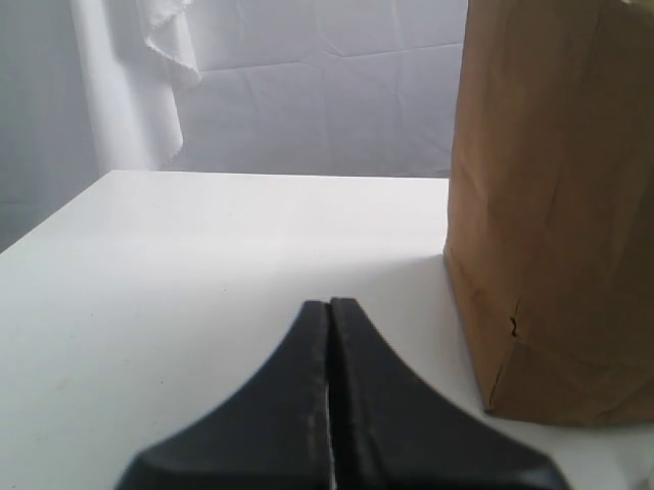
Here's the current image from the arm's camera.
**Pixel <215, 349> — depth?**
38.7 cm

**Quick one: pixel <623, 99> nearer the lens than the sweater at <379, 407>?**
Not in view

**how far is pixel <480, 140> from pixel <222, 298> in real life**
25.5 cm

